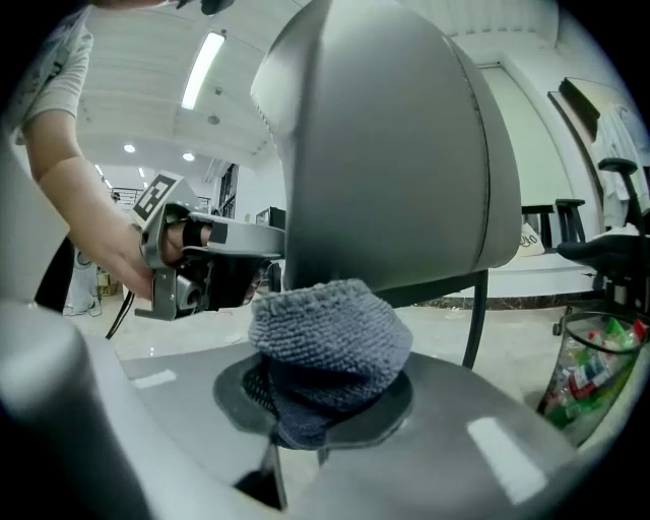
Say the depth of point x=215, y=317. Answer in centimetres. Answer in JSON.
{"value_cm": 106}
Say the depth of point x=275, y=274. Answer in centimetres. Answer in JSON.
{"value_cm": 183}
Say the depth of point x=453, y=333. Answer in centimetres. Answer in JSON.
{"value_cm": 66}
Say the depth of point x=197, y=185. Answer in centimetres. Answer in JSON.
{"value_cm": 662}
